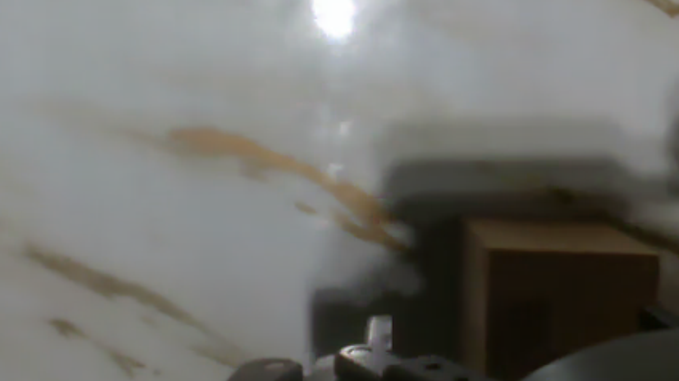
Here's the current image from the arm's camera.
Not the pixel distance, the real one: how far is the point at (242, 348) from the point at (349, 112) (mm)? Answer in JSON.

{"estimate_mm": 106}

How far into the scene is the point at (553, 125), counting from the camera (mm)? Answer in JSON.

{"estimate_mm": 283}

what depth is the point at (242, 348) at
Use mm. Answer in JSON.

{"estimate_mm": 303}

